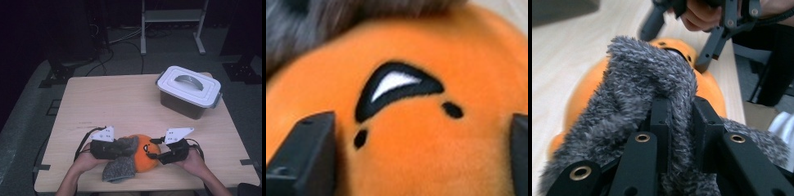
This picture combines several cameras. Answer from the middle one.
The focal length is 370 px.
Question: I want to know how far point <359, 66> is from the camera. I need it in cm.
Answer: 11.3 centimetres.

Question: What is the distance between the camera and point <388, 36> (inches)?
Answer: 4.7 inches.

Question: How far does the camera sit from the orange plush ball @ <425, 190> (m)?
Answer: 0.081 metres.

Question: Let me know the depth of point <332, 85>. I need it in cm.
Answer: 11.3 centimetres.

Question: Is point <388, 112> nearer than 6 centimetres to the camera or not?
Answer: No.

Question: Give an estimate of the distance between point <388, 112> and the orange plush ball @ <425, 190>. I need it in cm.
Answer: 2.0 centimetres.

